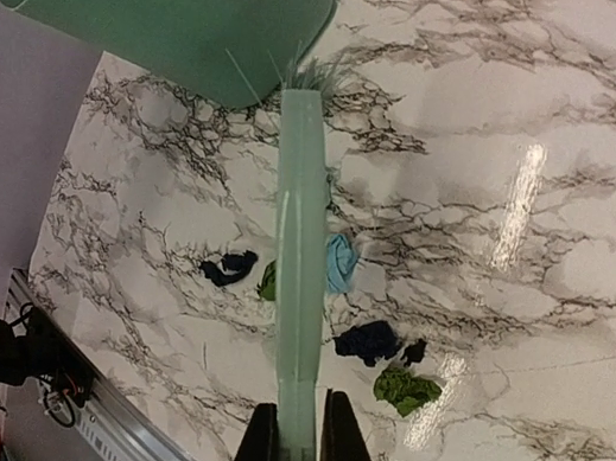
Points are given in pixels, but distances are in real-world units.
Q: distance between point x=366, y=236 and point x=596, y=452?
It's about 27.1 cm.
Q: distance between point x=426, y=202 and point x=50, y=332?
It's about 56.2 cm.
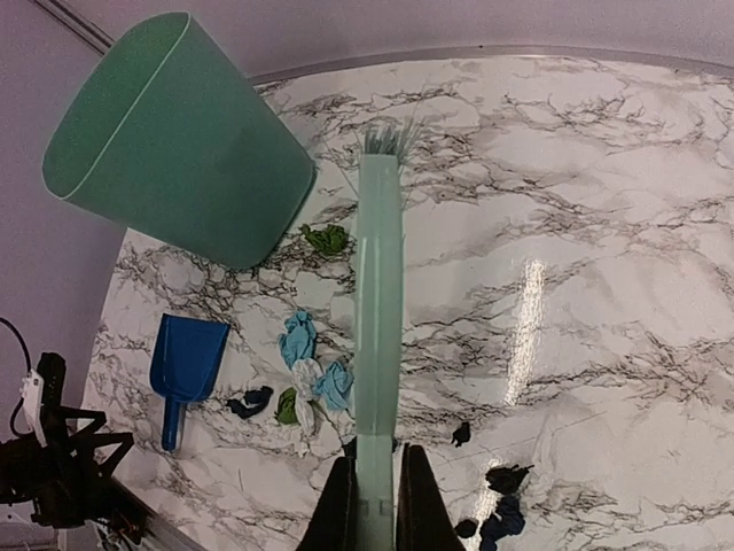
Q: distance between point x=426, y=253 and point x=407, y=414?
It's about 16.4 cm.
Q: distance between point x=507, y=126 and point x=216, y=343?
It's about 44.2 cm.
